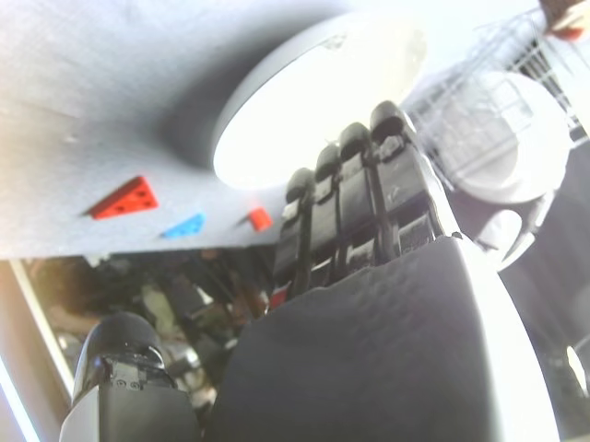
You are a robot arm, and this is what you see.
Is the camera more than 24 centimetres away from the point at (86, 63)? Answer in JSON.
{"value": false}
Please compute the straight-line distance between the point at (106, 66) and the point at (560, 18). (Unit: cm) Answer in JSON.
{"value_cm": 32}
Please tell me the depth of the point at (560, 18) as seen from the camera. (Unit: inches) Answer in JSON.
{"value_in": 9}
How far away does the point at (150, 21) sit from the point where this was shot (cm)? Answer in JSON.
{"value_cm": 13}
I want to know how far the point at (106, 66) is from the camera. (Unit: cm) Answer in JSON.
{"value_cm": 13}
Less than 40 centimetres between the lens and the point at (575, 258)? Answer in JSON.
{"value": false}
